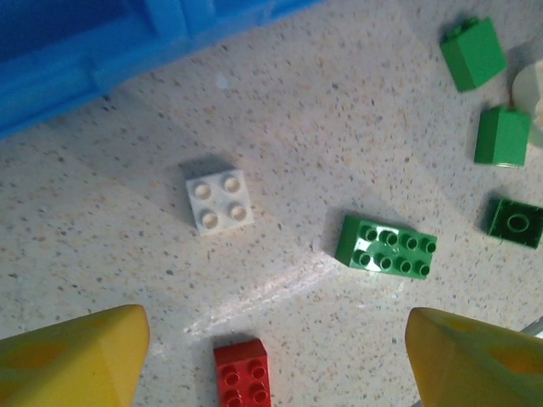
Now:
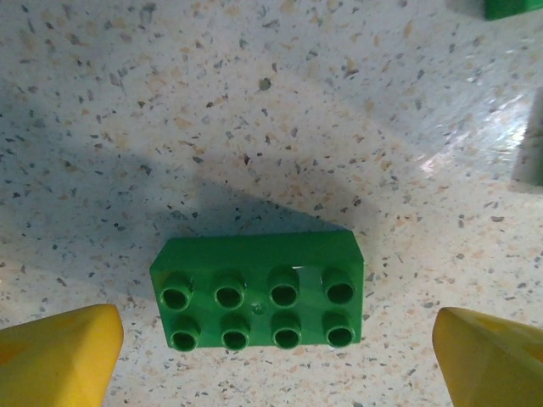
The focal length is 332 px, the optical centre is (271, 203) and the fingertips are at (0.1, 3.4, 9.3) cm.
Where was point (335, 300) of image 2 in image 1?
[428, 251]
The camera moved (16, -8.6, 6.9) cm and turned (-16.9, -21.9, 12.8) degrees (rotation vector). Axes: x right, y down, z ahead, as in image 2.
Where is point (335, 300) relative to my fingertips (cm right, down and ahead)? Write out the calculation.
Match in image 1: (428, 251)
Lens distortion: small
Corrected for the turn = (428, 251) rotated by (16.9, 21.9, -12.8) degrees = (633, 84)
Parallax in x = 633 - 335 = 298 px
Pixels from centre = 633 - 271 = 362 px
Depth = (focal length × move right - pixels from centre × move ahead) / parallax = (332 × 16 - 362 × 6.9) / 298 = (5312 - 2497.8) / 298 = 2814.2 / 298 = 9.4 cm
Right of the camera = (x - centre x) × depth / focal length = (335 - 271) × 9.4 / 332 = 1.8 cm
Down from the camera = (y - centre y) × depth / focal length = (300 - 203) × 9.4 / 332 = 2.7 cm
Offset = (right, down, depth) - fingertips = (1.8, 2.7, 9.4) - (0.1, 3.4, 9.3) = (1.7, -0.7, 0.1) cm
Between the fingers? yes
